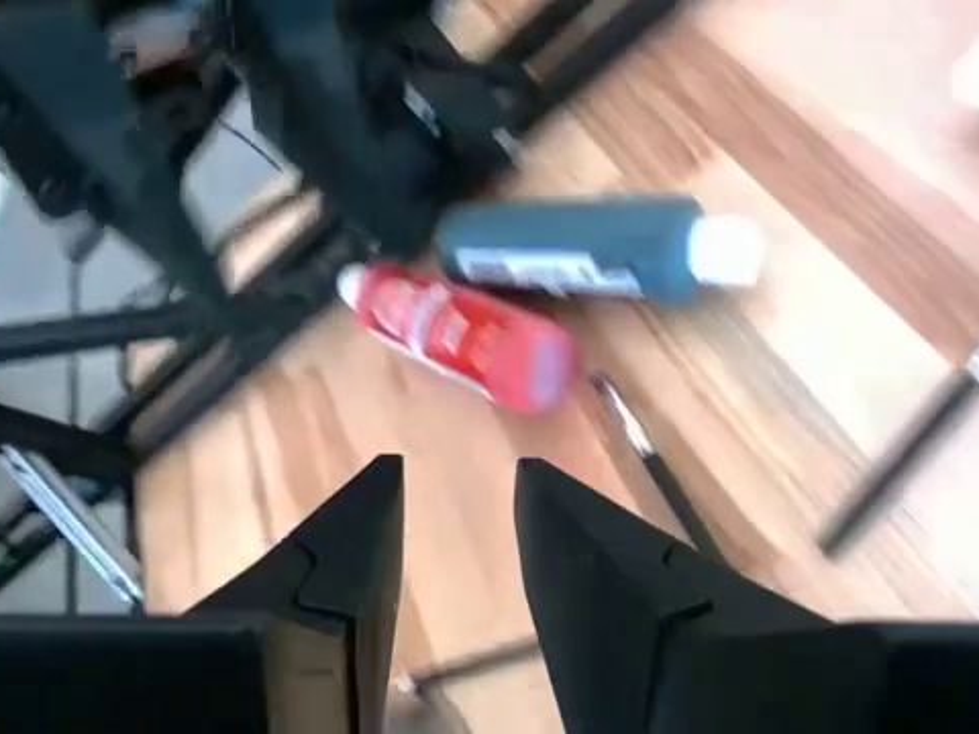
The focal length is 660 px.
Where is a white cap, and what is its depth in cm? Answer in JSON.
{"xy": [729, 251], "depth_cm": 28.9}
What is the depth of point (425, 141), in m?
0.415
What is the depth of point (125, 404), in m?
0.588
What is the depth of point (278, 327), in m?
0.494
